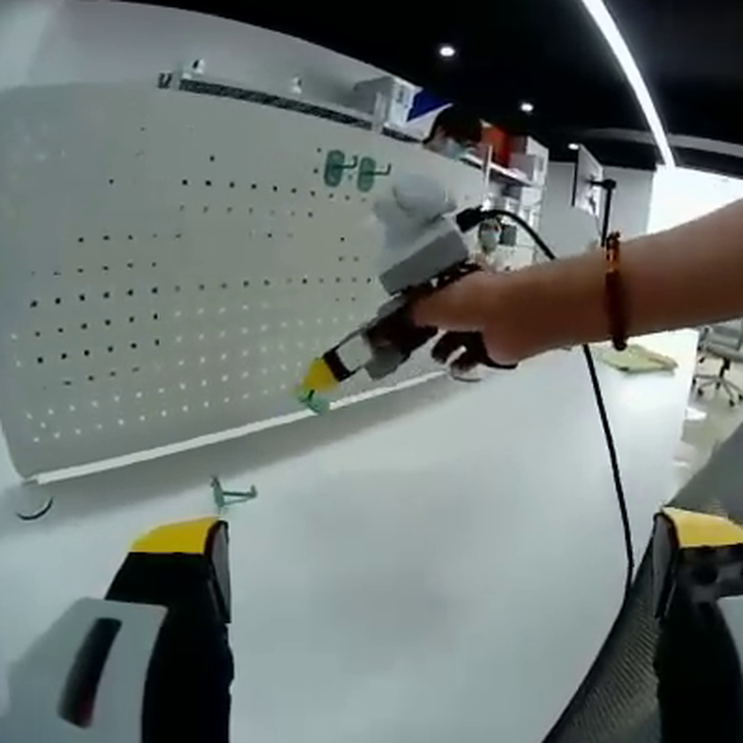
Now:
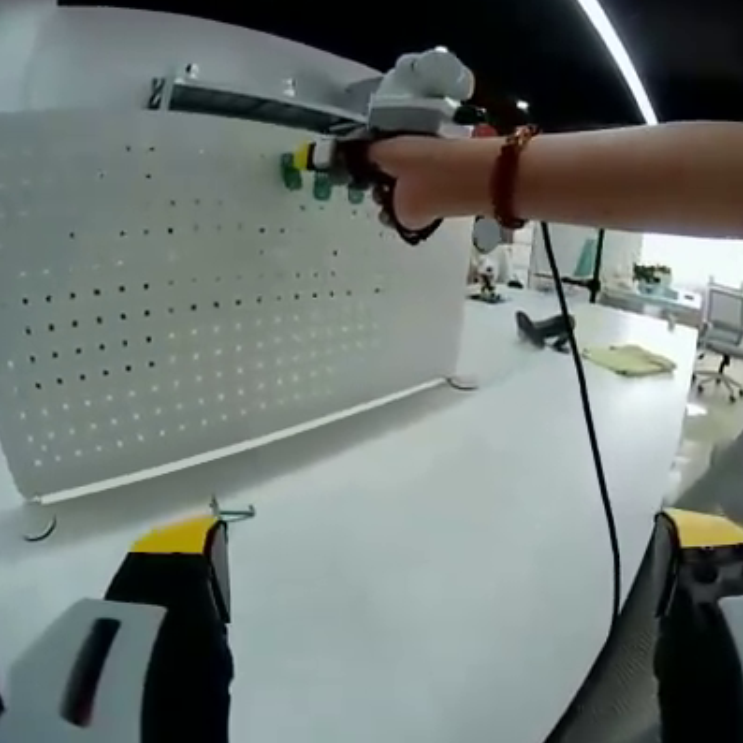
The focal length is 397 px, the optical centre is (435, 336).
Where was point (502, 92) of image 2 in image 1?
[508, 98]
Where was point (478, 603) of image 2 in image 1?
[481, 589]
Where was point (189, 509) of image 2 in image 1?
[190, 492]
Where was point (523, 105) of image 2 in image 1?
[527, 108]
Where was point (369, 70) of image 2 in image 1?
[376, 70]
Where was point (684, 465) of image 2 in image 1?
[682, 465]
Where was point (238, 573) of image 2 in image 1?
[237, 554]
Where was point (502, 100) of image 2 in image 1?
[508, 105]
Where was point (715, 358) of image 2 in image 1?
[716, 362]
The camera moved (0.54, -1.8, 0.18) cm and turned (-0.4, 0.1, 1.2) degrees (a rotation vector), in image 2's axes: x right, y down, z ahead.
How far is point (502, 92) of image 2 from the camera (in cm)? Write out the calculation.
Same point in image 1: (508, 98)
Lens distortion: too large to triangulate
Depth by eye ~ 389.9 cm
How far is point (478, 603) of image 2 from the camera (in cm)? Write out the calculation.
Same point in image 1: (481, 589)
Lens distortion: too large to triangulate
Depth by eye ~ 26.1 cm
